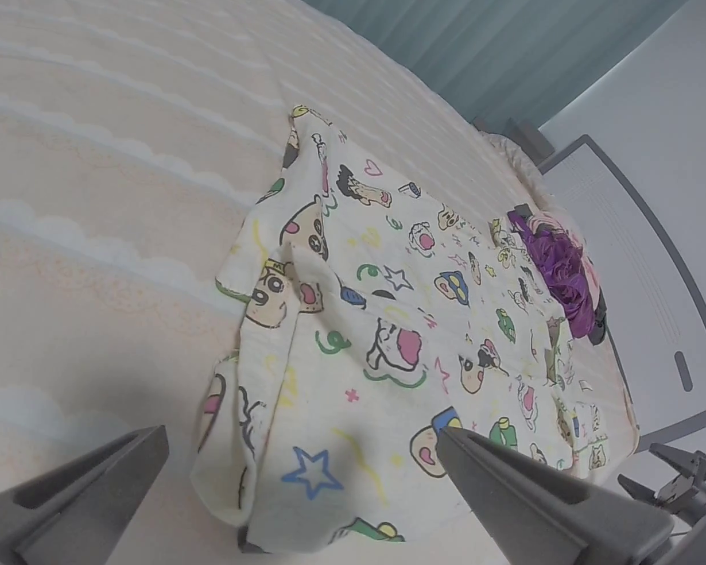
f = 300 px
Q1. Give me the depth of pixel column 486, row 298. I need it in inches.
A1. approximately 14.0 inches

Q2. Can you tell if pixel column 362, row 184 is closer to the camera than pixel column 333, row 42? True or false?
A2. true

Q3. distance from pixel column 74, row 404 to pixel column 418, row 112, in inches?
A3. approximately 31.6 inches

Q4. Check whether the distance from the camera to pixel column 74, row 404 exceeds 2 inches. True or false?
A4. true

